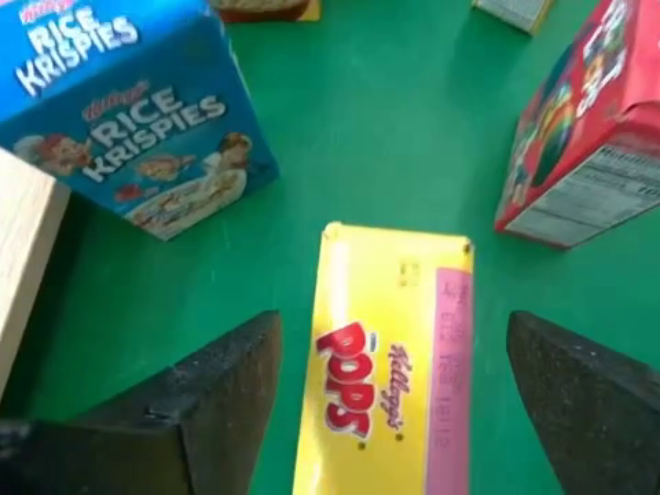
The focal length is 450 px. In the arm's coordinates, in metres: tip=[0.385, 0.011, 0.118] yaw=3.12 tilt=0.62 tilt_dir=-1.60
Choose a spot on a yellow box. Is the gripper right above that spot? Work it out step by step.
Yellow box: pixel (387, 396)
Spot straight below the gripper: (396, 329)
Offset right in the picture: about -0.003 m
Offset up in the picture: about -0.015 m
Picture right, in the arm's axes = (cos(yaw), sin(yaw)) = (cos(3.12), sin(3.12)) = (-1.000, 0.022)
Picture up, in the arm's axes = (-sin(yaw), cos(yaw)) = (-0.022, -1.000)
Move = offset right * picture right + offset up * picture up = -0.003 * (-1.000, 0.022) + (-0.015) * (-0.022, -1.000) = (0.003, 0.015) m
Target = tip + move = (0.385, 0.011) + (0.003, 0.015) = (0.388, 0.026) m
Length of the move = sqrt(0.003^2 + 0.015^2) = 0.015 m
Lined up (within 0.02 m)? 0.015 < 0.02, so yes
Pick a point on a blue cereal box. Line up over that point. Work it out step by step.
Blue cereal box: pixel (96, 81)
Spot straight below the gripper: (396, 329)
Offset right in the picture: about -0.084 m
Offset up in the picture: about 0.070 m
Picture right, in the arm's axes = (cos(yaw), sin(yaw)) = (cos(3.12), sin(3.12)) = (-1.000, 0.022)
Picture up, in the arm's axes = (-sin(yaw), cos(yaw)) = (-0.022, -1.000)
Move = offset right * picture right + offset up * picture up = -0.084 * (-1.000, 0.022) + 0.070 * (-0.022, -1.000) = (0.082, -0.072) m
Target = tip + move = (0.385, 0.011) + (0.082, -0.072) = (0.467, -0.061) m
Length of the move = sqrt(0.082^2 + (-0.072)^2) = 0.109 m
Lined up already (within 0.02 m)? 0.109 >= 0.02, so no
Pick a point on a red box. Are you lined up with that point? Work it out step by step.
Red box: pixel (646, 116)
Spot straight below the gripper: (396, 329)
Offset right in the picture: about 0.073 m
Offset up in the picture: about 0.060 m
Picture right, in the arm's axes = (cos(yaw), sin(yaw)) = (cos(3.12), sin(3.12)) = (-1.000, 0.022)
Picture up, in the arm's axes = (-sin(yaw), cos(yaw)) = (-0.022, -1.000)
Move = offset right * picture right + offset up * picture up = 0.073 * (-1.000, 0.022) + 0.060 * (-0.022, -1.000) = (-0.074, -0.058) m
Target = tip + move = (0.385, 0.011) + (-0.074, -0.058) = (0.311, -0.047) m
Length of the move = sqrt((-0.074)^2 + (-0.058)^2) = 0.094 m
Lined up (within 0.02 m)? 0.094 >= 0.02, so no
